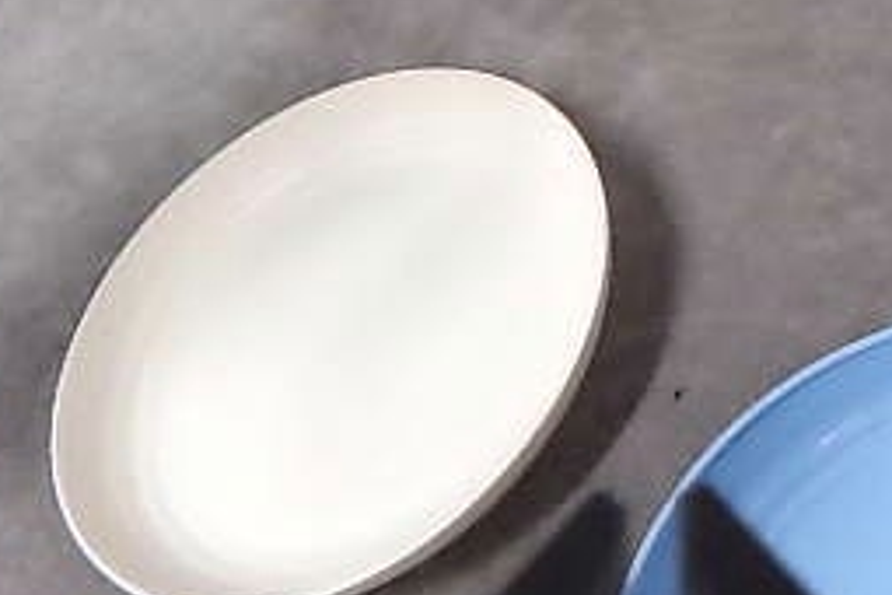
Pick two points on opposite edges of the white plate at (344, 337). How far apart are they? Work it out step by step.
Real size ≈ 19.7 cm
Opposite edges: (104, 576), (564, 116)
Size in the image = √((564 - 104)² + (576 - 116)²) = 651 px
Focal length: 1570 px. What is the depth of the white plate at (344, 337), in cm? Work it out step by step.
Depth = focal length · real size / size in the image = 1570 · 19.7 / 651 = 47.5 cm
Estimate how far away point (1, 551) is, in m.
0.533
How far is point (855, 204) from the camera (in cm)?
48.2
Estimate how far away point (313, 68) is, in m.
0.624
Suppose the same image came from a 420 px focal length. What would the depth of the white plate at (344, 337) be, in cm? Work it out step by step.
Depth = focal length · real size / size in the image = 420 · 19.7 / 651 = 12.7 cm
